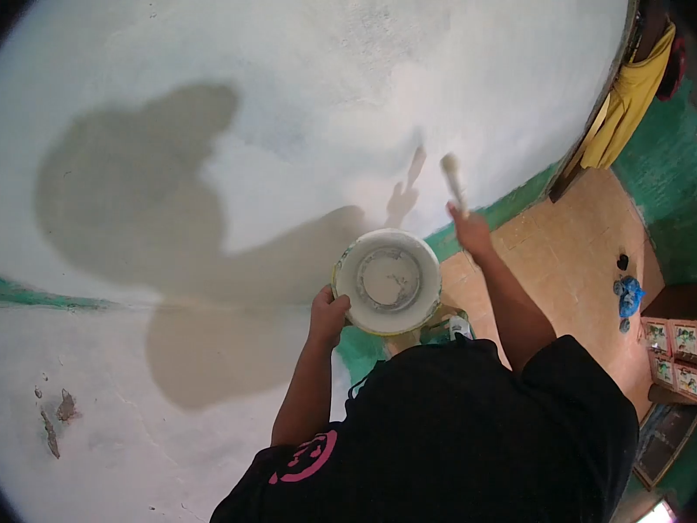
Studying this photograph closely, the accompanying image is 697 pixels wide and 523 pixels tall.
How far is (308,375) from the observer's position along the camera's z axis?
416 millimetres

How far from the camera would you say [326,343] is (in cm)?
42.8

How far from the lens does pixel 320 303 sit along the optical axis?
455 mm

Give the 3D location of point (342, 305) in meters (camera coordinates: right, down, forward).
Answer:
(-0.009, 0.073, 0.436)

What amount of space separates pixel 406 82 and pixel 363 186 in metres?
0.276

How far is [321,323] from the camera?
42.9 centimetres

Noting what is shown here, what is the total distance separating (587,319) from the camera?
1.517 m

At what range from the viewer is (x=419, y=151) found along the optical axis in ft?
1.808

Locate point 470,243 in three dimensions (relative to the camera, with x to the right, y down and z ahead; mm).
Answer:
(218, -33, 445)

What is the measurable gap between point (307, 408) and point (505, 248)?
1869mm

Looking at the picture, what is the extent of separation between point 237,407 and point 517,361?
0.730m

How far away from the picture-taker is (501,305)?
41.2 centimetres

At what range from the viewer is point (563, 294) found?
152.5cm

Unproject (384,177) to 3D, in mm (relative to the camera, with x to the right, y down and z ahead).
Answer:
(83, -193, 593)

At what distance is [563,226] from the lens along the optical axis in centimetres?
152.4
